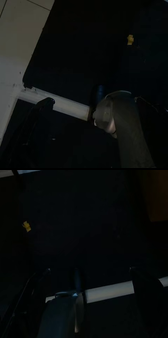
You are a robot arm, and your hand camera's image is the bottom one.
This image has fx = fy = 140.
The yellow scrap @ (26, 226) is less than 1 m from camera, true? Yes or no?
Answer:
yes
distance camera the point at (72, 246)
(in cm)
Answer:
64.9 cm
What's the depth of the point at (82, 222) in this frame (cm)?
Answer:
65.0 cm
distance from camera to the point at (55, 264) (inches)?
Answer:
25.4 in
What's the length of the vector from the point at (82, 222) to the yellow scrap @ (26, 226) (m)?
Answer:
0.259 m
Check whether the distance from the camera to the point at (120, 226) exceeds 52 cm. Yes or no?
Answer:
yes
